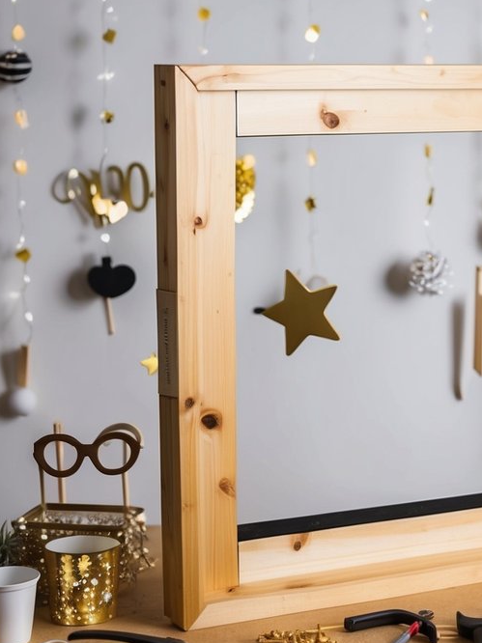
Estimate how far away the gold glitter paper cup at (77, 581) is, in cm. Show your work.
Edge pixels: (82, 534), (82, 626)
Physical size ≈ 10.6 cm
Size in the image = 626 - 534 = 92 px
Focal length ≈ 1070 px
Depth = focal length * physical size / size in the image = 1070 * 10.6 / 92 = 123.3 cm
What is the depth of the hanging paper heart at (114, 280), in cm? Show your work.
Edge pixels: (86, 277), (136, 277)
Physical size ≈ 8.3 cm
Size in the image = 136 - 86 = 50 px
Depth = focal length * physical size / size in the image = 1070 * 8.3 / 50 = 177.6 cm
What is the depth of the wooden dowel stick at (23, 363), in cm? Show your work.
Edge pixels: (23, 344), (23, 388)
Physical size ≈ 7.2 cm
Size in the image = 388 - 344 = 44 px
Depth = focal length * physical size / size in the image = 1070 * 7.2 / 44 = 175.1 cm
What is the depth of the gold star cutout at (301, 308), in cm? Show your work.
Edge pixels: (290, 270), (290, 356)
Physical size ≈ 10.5 cm
Size in the image = 356 - 270 = 86 px
Depth = focal length * physical size / size in the image = 1070 * 10.5 / 86 = 130.6 cm
